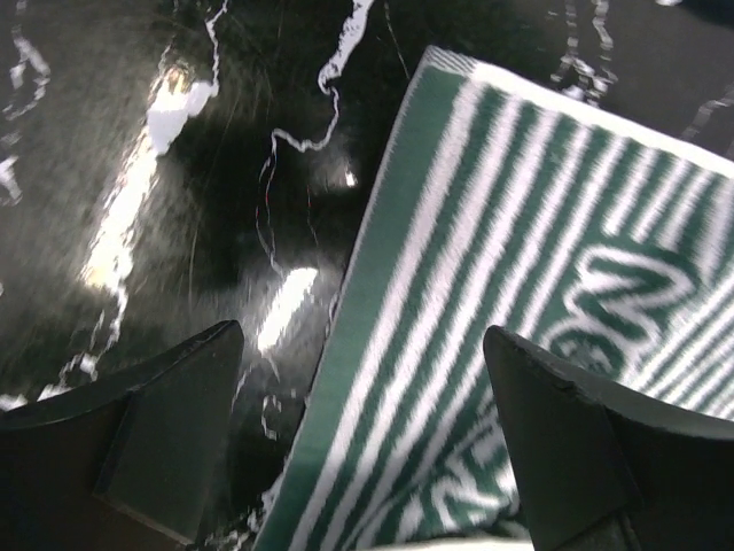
**Question:** is the spot at 470,310 closer than 80 mm to the camera
Answer in JSON.
**Answer:** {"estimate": false}

**Question:** is the spot at 109,76 closer than 200 mm to the camera
Answer in JSON.
**Answer:** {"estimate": true}

**Question:** is the spot at 372,326 closer than 300 mm to the camera
Answer in JSON.
**Answer:** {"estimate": true}

